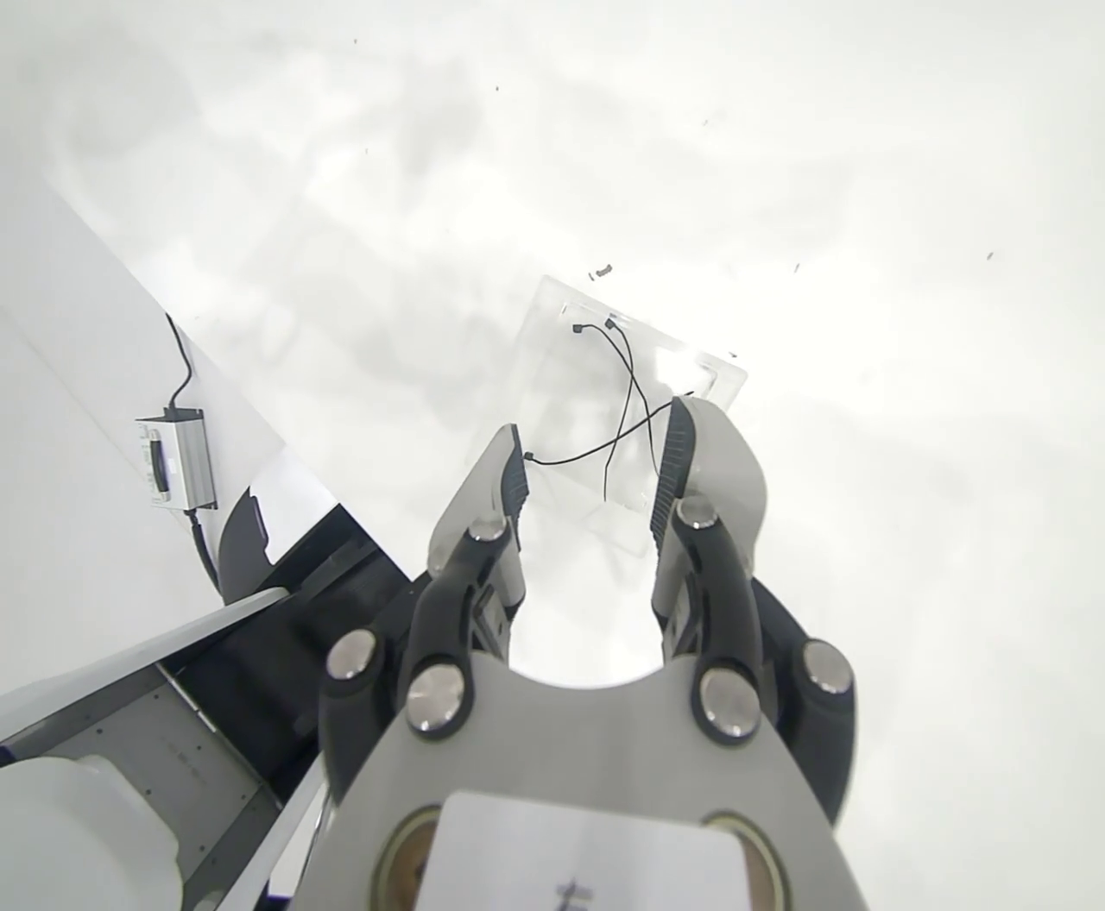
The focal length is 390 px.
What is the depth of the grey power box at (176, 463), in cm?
105.2
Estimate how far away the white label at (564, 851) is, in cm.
4.4
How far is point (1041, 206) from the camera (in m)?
0.159
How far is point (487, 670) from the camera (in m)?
0.061
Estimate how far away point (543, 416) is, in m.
0.210
